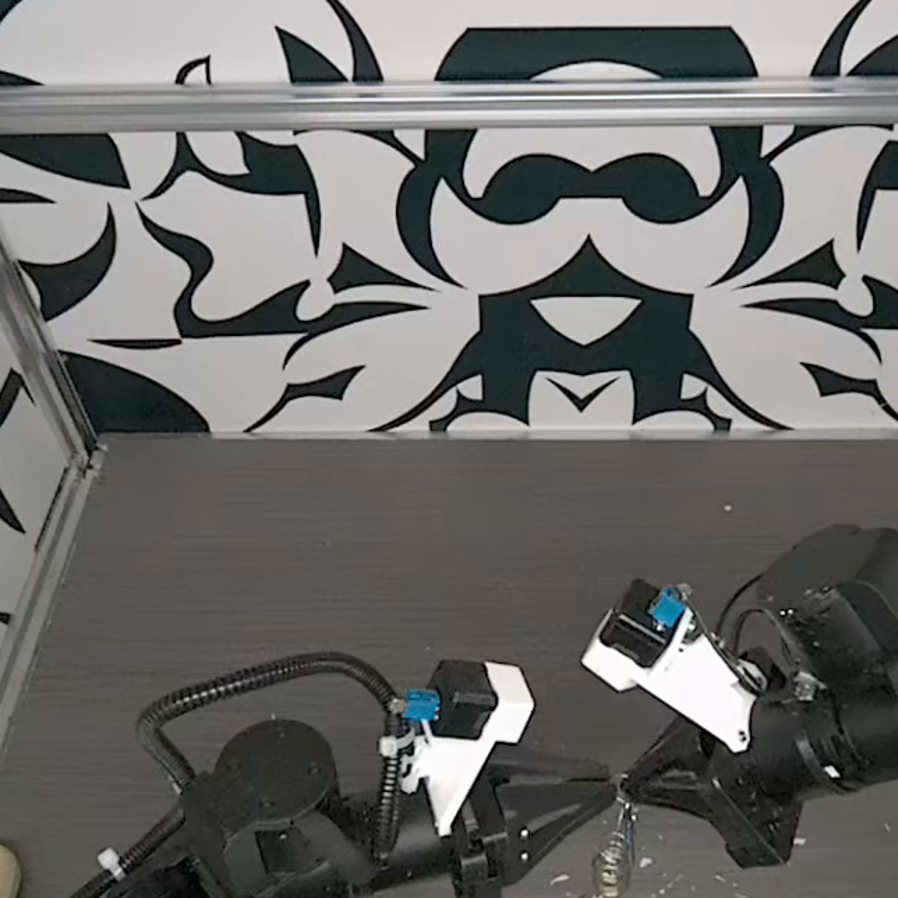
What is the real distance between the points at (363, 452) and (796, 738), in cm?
84.7
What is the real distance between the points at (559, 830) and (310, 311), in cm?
73.5
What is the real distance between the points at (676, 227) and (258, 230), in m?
0.423
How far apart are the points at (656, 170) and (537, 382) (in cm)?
28.5
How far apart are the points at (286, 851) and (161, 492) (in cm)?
80.7
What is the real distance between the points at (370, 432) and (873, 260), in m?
0.596
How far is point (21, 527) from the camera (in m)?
1.170
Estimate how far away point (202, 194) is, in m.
1.031
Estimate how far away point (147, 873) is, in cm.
53.6
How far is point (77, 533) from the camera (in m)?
1.192
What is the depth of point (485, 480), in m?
1.235
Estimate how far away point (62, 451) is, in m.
1.256
